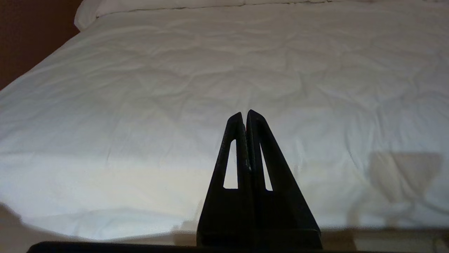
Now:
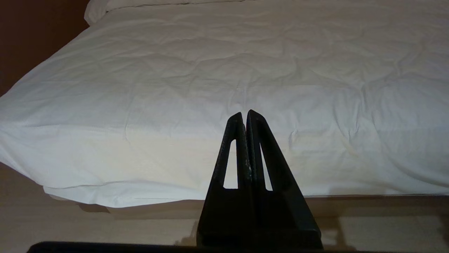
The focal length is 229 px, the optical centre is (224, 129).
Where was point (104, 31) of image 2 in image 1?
[92, 39]
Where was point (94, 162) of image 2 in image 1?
[75, 192]
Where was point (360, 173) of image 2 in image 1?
[374, 205]
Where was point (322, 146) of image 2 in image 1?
[332, 177]
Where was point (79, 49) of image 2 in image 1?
[62, 61]
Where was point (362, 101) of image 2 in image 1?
[377, 125]
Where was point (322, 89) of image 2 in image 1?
[331, 111]
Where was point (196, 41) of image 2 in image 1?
[192, 52]
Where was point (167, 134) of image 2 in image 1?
[155, 165]
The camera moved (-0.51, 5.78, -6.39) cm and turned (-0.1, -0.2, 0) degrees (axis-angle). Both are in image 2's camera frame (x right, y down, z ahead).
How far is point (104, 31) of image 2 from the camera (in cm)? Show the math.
Same point in image 1: (92, 39)
Lens distortion: small
Without the rotation = (92, 39) rotated by (0.1, 0.2, 0) degrees = (93, 39)
Parallax in x = 93 - 104 = -11 px
Pixels from centre = 93 - 224 = -131 px
Depth = (focal length * move right - pixels from centre * move ahead) / parallax = (229 * (-0.51) - (-131) * (-6.39)) / (-11) = (-116.79 - 837.09) / (-11) = -953.88 / (-11) = 86.7 cm
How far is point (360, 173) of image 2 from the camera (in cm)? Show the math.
Same point in image 1: (374, 205)
Lens distortion: small
Without the rotation = (374, 205) rotated by (0.1, 0.2, 0) degrees = (375, 205)
Parallax in y = 205 - 173 = 32 px
Pixels from centre = 205 - 129 = 76 px
Depth = (focal length * move down - pixels from centre * move ahead) / parallax = (229 * 5.78 - 76 * (-6.39)) / 32 = (1323.62 - (-485.64)) / 32 = 1809.26 / 32 = 56.5 cm
